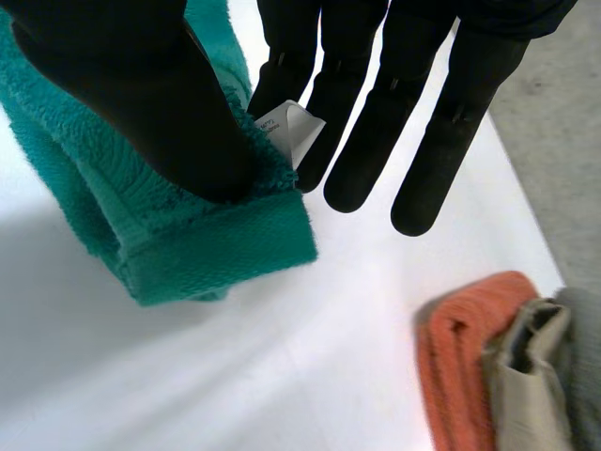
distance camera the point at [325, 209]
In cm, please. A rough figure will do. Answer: 30
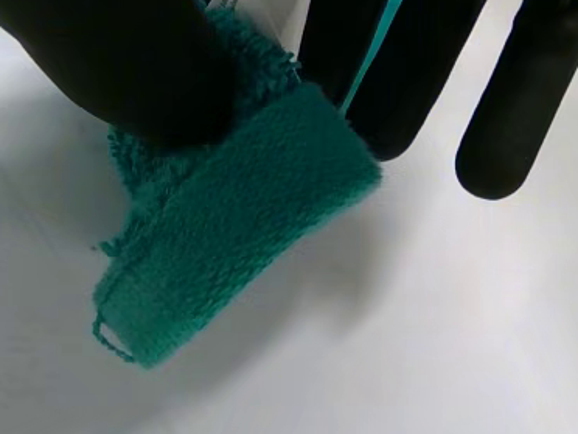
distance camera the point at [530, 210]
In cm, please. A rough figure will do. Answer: 26
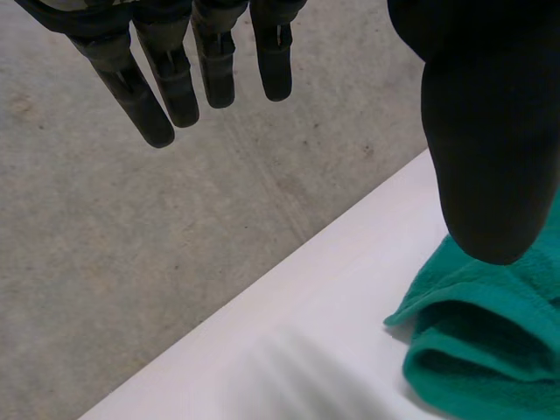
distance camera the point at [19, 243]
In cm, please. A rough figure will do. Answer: 47
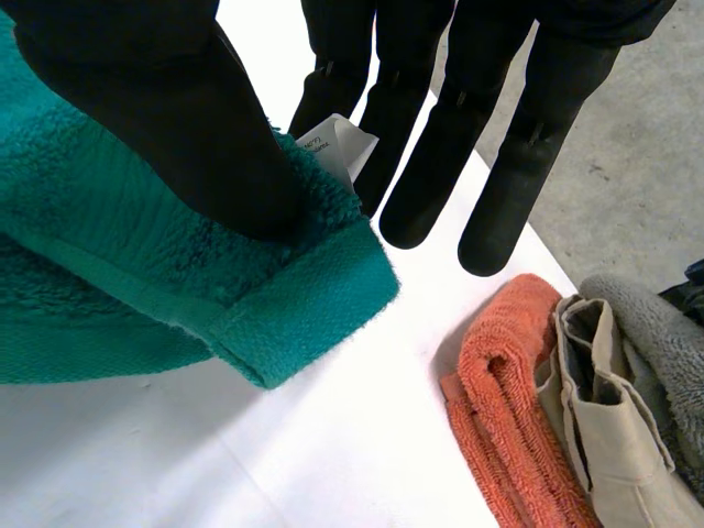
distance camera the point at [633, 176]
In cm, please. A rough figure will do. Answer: 54
